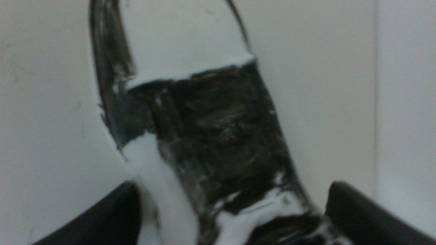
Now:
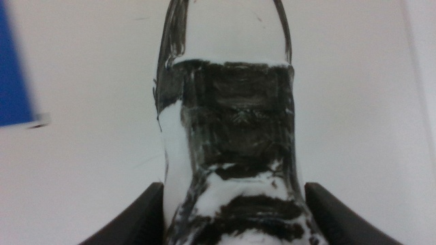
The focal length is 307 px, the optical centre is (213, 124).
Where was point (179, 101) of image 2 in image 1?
moved
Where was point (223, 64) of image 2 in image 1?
moved
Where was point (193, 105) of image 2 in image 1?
moved
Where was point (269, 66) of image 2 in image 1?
moved
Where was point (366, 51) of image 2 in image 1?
out of view
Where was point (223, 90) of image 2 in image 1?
moved
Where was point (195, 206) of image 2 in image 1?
moved
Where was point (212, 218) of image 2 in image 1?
moved
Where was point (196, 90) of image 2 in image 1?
moved
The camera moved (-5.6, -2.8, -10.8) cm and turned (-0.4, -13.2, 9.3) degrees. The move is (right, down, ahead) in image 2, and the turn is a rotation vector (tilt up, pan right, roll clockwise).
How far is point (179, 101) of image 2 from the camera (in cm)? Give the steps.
Same point in image 1: it moved, so can't triangulate
Depth by eye ≈ 9.3 cm
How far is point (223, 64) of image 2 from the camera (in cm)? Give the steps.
Same point in image 1: it moved, so can't triangulate
Depth by eye ≈ 9.5 cm
